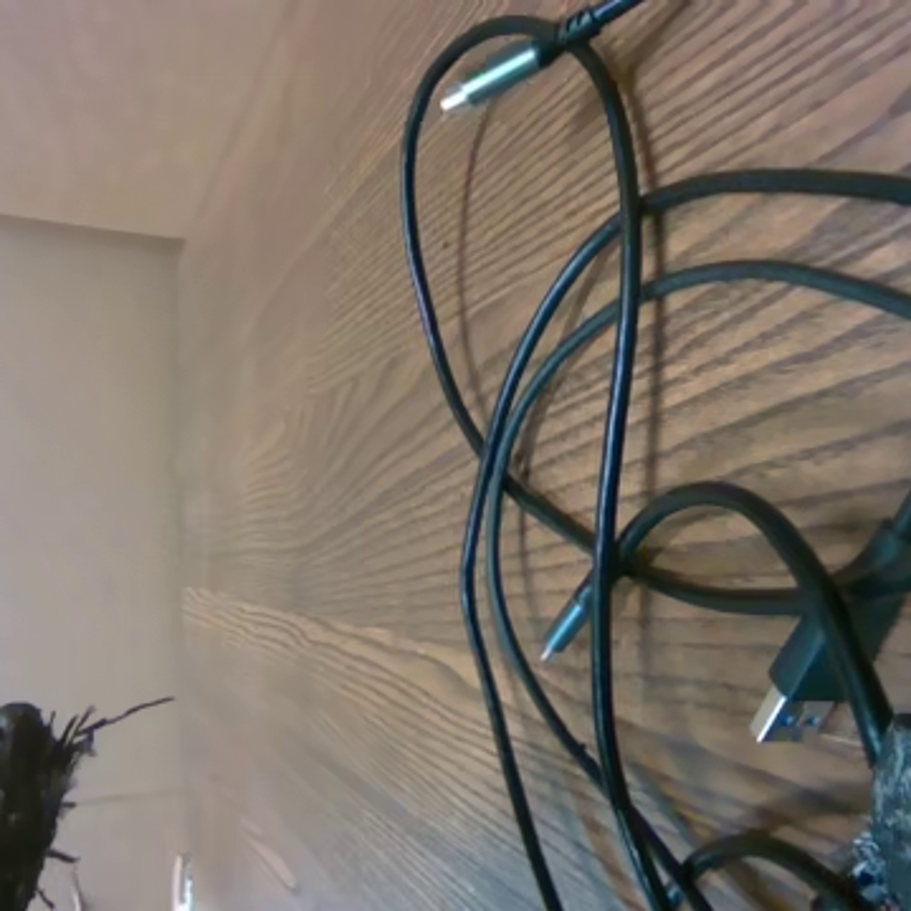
* **L/R of the USB plug near (x=788, y=704) w.r.t. gripper:** Right
* **the USB plug near (x=788, y=704) forward distance from tips along the tool axis:** 2.0 inches
